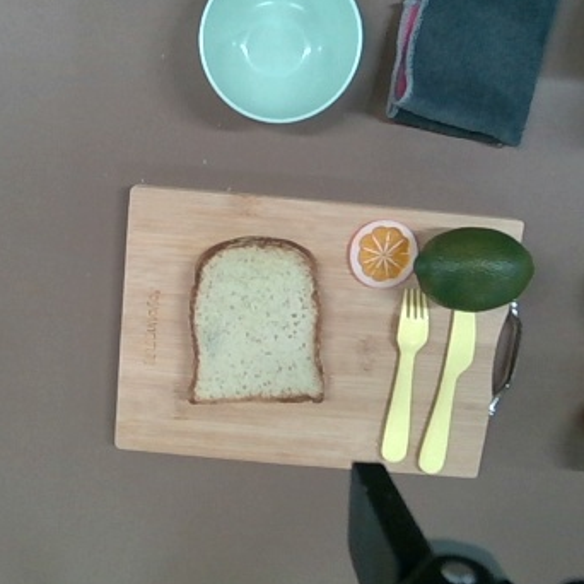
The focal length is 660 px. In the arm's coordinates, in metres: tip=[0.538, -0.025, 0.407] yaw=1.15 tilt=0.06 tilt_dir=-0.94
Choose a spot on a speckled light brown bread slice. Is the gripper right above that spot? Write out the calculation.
Speckled light brown bread slice: pixel (256, 289)
Where the gripper would land: (202, 228)
Error right in the image ≈ 0.044 m
Error up in the image ≈ -0.048 m
Image right, in the arm's axes = (cos(yaw), sin(yaw)) = (cos(1.15), sin(1.15)) = (0.408, 0.913)
Image up, in the arm's axes = (-sin(yaw), cos(yaw)) = (-0.913, 0.408)
Move = error right × image right + error up × image up = 0.044 × (0.408, 0.913) + (-0.048) × (-0.913, 0.408) = (0.062, 0.021) m
Goal = tip + move = (0.538, -0.025) + (0.062, 0.021) = (0.600, -0.004) m
Length of the move = √(0.062² + 0.021²) = 0.065 m
Lined up (within 0.02 m)? 0.065 ≥ 0.02, so no
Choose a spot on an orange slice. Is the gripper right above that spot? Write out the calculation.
Orange slice: pixel (381, 246)
Where the gripper would land: (202, 228)
Error right in the image ≈ 0.150 m
Error up in the image ≈ -0.016 m
Image right, in the arm's axes = (cos(yaw), sin(yaw)) = (cos(1.15), sin(1.15)) = (0.408, 0.913)
Image up, in the arm's axes = (-sin(yaw), cos(yaw)) = (-0.913, 0.408)
Move = error right × image right + error up × image up = 0.150 × (0.408, 0.913) + (-0.016) × (-0.913, 0.408) = (0.076, 0.130) m
Goal = tip + move = (0.538, -0.025) + (0.076, 0.130) = (0.614, 0.105) m
Length of the move = √(0.076² + 0.130²) = 0.151 m
Lined up (within 0.02 m)? 0.151 ≥ 0.02, so no
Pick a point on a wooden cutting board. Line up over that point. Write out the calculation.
Wooden cutting board: pixel (176, 224)
Where the gripper would land: (202, 228)
Error right in the image ≈ -0.021 m
Error up in the image ≈ 0.004 m
Image right, in the arm's axes = (cos(yaw), sin(yaw)) = (cos(1.15), sin(1.15)) = (0.408, 0.913)
Image up, in the arm's axes = (-sin(yaw), cos(yaw)) = (-0.913, 0.408)
Move = error right × image right + error up × image up = -0.021 × (0.408, 0.913) + 0.004 × (-0.913, 0.408) = (-0.012, -0.018) m
Goal = tip + move = (0.538, -0.025) + (-0.012, -0.018) = (0.526, -0.043) m
Length of the move = √((-0.012)² + (-0.018)²) = 0.022 m
Lined up already (within 0.02 m)? 0.022 ≥ 0.02, so no
